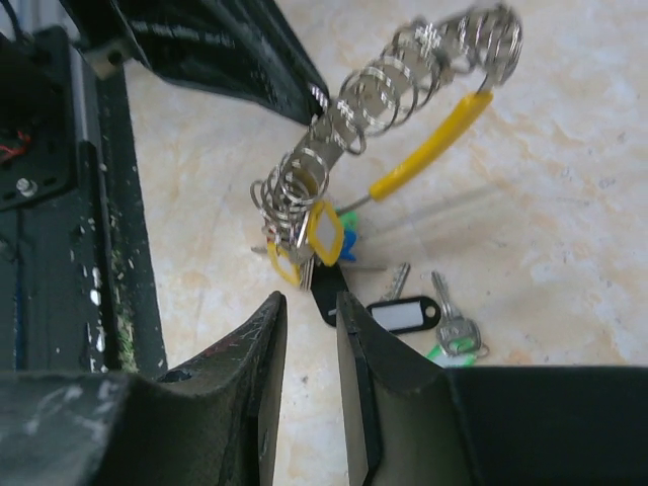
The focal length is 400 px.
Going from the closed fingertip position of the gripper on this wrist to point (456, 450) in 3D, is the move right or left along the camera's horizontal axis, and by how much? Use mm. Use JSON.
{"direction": "right", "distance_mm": 16}

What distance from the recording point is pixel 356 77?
0.132 m

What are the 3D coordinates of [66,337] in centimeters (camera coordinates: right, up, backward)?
(-18.1, -6.4, -27.6)

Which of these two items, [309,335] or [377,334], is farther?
[309,335]

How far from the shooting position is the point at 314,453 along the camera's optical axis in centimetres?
22.7

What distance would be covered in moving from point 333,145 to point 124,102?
1.031 feet

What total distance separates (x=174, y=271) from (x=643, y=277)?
11.80 inches

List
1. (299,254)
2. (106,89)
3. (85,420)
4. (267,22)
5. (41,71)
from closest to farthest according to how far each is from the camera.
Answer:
(85,420)
(267,22)
(299,254)
(41,71)
(106,89)

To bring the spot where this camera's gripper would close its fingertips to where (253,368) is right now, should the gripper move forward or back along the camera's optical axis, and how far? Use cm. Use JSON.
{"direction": "back", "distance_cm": 7.0}

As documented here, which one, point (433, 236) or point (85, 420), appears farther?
point (433, 236)

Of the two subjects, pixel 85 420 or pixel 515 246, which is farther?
pixel 515 246

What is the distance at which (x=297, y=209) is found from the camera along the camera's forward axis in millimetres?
157

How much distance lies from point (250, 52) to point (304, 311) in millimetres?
166

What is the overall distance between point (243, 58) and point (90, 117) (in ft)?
0.969

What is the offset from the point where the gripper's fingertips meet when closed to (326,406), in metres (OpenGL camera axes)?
(0.005, -0.075, -0.085)

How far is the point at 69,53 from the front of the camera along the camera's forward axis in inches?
15.00

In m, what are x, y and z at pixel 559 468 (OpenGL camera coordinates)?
(0.018, -0.017, -0.030)

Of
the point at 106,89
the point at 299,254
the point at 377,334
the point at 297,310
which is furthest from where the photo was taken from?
the point at 106,89

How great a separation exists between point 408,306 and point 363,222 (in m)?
0.065

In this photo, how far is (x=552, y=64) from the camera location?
29.4 cm

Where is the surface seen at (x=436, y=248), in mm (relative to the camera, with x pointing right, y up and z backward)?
(73, -1, -258)

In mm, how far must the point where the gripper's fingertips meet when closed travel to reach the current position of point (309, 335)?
108

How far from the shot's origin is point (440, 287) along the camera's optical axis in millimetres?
248

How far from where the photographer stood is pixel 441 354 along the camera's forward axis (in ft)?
0.764

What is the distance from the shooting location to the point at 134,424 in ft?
0.107

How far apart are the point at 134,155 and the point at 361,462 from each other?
1.131 ft

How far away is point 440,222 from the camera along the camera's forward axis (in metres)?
0.264
